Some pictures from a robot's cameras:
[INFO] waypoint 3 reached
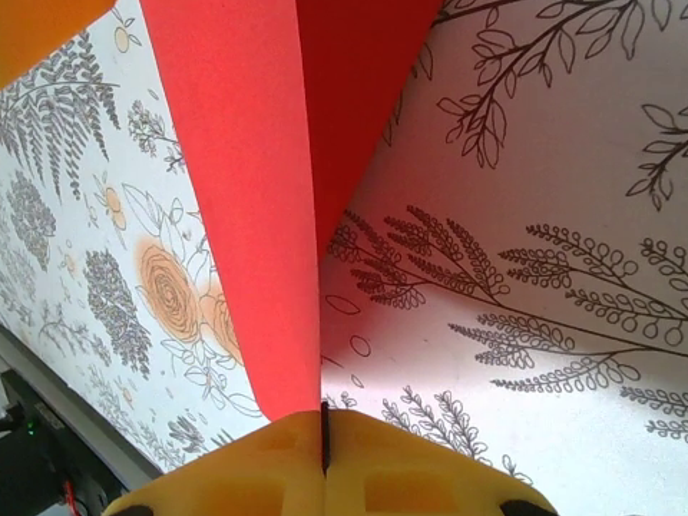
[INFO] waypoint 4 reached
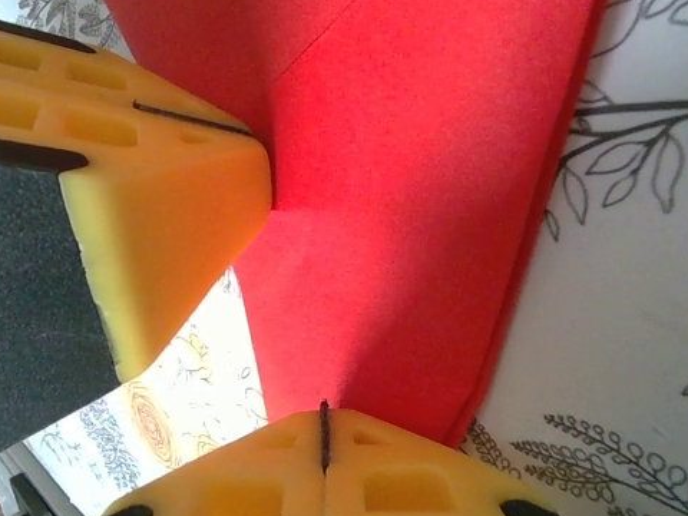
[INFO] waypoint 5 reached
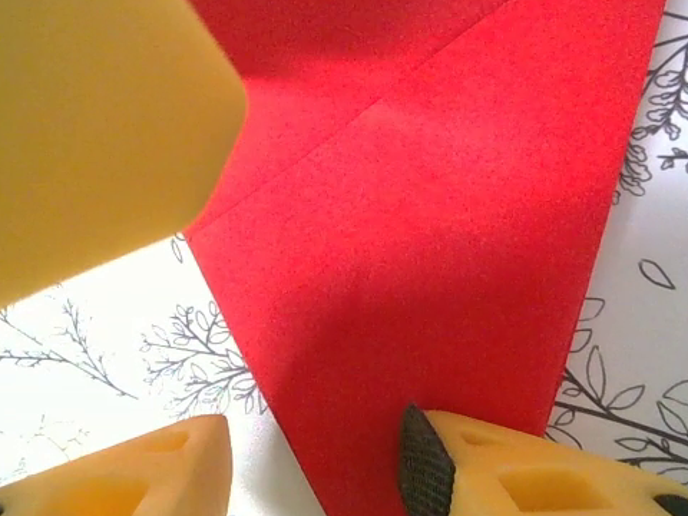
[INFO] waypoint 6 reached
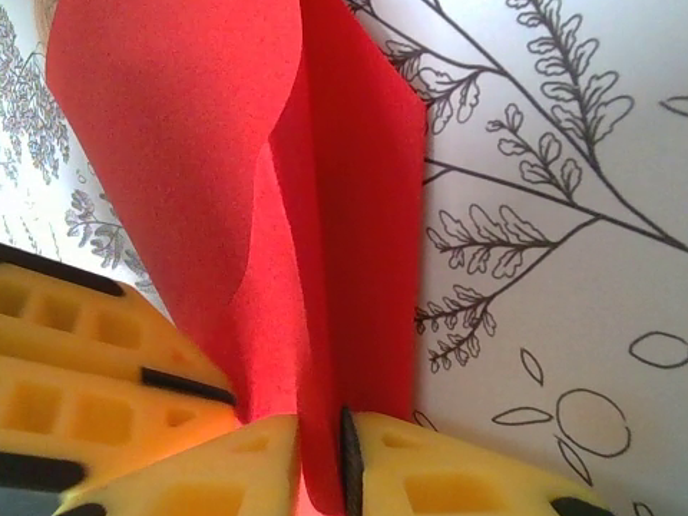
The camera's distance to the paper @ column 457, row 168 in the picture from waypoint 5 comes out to 0.091 m.
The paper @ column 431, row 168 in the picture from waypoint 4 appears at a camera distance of 0.071 m.
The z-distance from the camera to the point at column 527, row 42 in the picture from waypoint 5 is 0.087 m.
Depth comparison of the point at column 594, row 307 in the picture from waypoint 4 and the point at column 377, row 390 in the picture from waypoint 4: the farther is the point at column 377, row 390 in the picture from waypoint 4.
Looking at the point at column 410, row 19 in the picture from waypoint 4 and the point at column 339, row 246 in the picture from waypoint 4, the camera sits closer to the point at column 410, row 19 in the picture from waypoint 4.
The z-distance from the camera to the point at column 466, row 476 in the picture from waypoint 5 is 0.071 m.
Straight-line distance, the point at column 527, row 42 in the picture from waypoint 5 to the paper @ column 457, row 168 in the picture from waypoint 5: 0.022 m.
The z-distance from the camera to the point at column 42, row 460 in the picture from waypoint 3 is 0.395 m.
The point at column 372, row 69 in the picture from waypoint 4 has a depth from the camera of 0.073 m.
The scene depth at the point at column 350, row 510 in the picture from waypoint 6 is 0.089 m.
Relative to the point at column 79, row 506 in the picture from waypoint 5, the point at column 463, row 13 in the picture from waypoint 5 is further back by 0.020 m.
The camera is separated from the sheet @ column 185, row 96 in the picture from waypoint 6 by 0.115 m.
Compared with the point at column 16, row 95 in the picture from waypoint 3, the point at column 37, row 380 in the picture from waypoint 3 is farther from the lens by 0.173 m.
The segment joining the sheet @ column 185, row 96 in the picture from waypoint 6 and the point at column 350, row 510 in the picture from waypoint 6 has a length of 0.085 m.
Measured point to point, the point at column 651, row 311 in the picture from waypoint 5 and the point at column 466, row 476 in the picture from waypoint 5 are 0.039 m apart.
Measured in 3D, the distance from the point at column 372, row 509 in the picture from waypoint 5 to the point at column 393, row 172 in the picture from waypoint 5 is 0.057 m.
